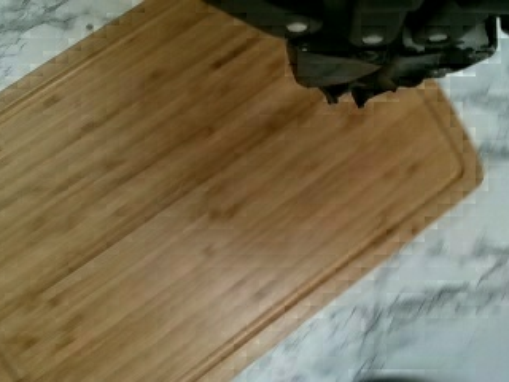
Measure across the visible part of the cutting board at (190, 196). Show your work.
Real span ≈ 29.6 cm
Edges: (89, 36), (280, 338)
Apparent span = sqrt((280 - 89)^2 + (338 - 36)^2) = 357 px
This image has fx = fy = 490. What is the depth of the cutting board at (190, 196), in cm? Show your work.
Depth = focal length * real span / apparent span = 490 * 29.6 / 357 = 40.6 cm
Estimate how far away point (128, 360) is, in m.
0.370
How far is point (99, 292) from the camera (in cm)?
37.8
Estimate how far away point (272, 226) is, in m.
0.392
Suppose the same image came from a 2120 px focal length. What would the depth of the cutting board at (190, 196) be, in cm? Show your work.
Depth = focal length * real span / apparent span = 2120 * 29.6 / 357 = 175.8 cm
